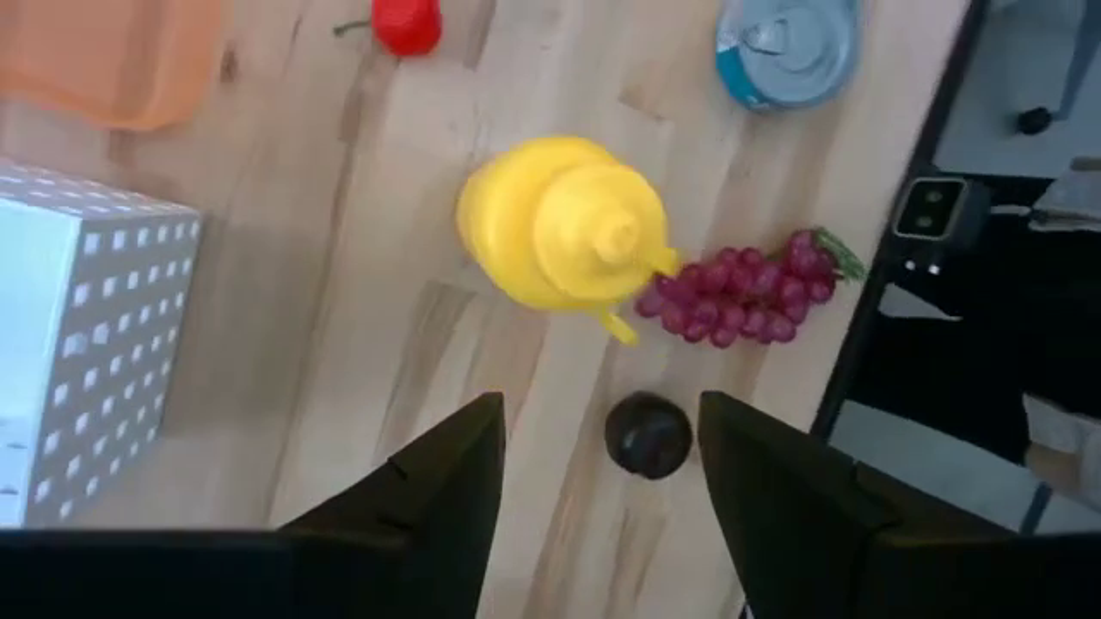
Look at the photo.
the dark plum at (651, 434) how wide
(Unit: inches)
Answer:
I'd say 2.3 in.
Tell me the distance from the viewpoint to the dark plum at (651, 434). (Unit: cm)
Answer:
Roughly 35.3 cm from the viewpoint.
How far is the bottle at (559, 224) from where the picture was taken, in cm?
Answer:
Close to 17.7 cm.
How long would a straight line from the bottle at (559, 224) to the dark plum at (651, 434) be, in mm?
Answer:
213 mm or so.
